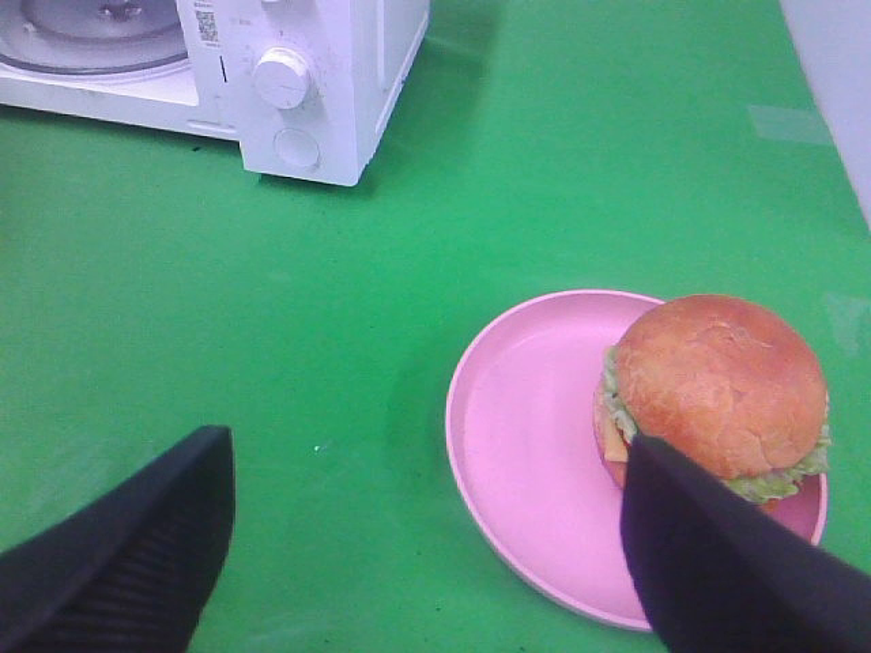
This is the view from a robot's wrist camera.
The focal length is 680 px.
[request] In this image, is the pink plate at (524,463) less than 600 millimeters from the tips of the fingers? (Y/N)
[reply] Y
